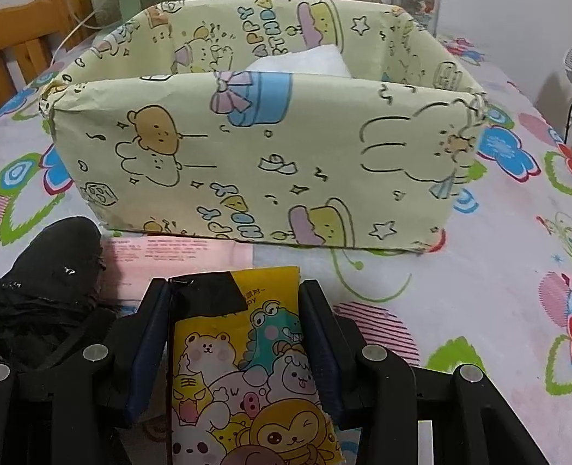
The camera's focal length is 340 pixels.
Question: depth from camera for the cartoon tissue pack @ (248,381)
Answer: 0.090 m

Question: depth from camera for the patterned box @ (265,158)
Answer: 0.131 m

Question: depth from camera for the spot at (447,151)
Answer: 0.123 m

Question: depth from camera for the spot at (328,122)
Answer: 0.116 m

